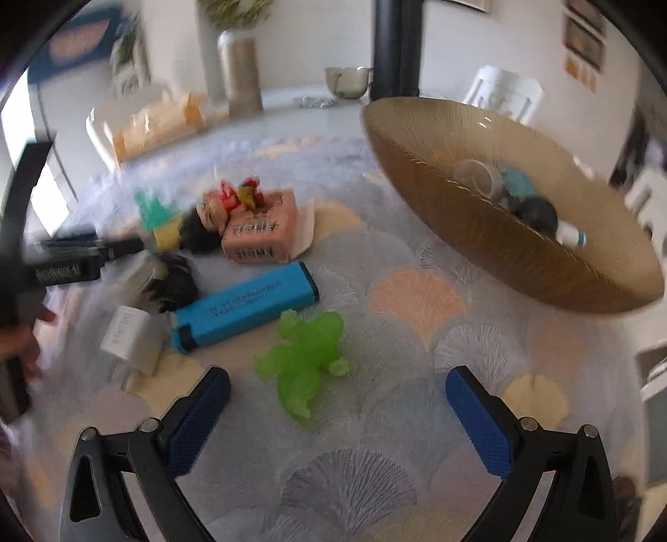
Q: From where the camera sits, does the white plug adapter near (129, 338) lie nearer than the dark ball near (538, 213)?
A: yes
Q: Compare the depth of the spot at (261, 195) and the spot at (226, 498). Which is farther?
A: the spot at (261, 195)
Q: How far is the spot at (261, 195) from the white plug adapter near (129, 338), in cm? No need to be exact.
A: about 12 centimetres
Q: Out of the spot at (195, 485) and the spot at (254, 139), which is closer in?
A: the spot at (195, 485)
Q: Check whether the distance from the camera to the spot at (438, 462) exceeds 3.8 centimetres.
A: yes
